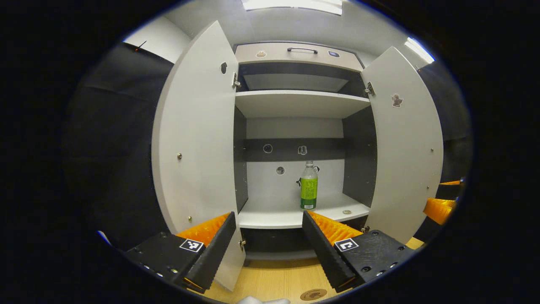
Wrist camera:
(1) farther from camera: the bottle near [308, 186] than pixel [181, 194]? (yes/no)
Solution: yes
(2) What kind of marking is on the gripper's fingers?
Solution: Each finger has a square black-and-white marker on it.
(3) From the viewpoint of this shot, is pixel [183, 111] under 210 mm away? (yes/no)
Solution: yes
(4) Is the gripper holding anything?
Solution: No, nothing.
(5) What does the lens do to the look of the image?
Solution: Fisheye distortion with dark edges.
